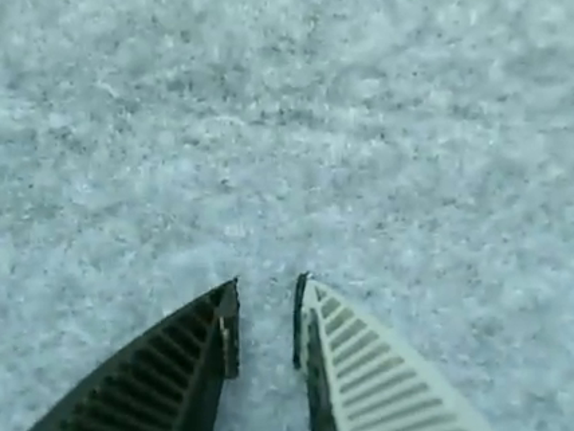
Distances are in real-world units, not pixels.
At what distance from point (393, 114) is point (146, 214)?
5.3 centimetres

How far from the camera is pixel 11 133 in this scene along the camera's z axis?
0.406 feet

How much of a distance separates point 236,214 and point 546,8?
0.071m

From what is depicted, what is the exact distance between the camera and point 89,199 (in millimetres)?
124

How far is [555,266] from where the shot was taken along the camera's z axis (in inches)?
4.69

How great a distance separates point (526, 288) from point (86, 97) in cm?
9.5

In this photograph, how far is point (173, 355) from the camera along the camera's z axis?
0.348ft

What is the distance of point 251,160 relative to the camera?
12.1 cm

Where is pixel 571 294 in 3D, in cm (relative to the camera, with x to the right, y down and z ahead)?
(5.5, 1.5, 11.9)

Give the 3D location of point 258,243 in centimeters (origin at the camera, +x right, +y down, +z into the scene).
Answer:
(-0.6, 0.6, 12.2)

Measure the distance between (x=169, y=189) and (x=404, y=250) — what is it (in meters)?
0.049

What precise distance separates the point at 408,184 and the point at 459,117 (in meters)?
0.016

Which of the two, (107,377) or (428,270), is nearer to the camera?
(107,377)

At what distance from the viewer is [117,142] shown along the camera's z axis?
0.402ft

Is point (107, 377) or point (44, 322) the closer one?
point (107, 377)

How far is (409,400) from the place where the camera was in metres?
0.092

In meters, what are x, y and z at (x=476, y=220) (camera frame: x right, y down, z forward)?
(0.037, 0.001, 0.119)

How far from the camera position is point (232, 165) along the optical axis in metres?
0.121

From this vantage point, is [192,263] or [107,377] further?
[192,263]

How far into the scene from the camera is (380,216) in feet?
0.394

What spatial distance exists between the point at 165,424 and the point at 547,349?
0.076 m
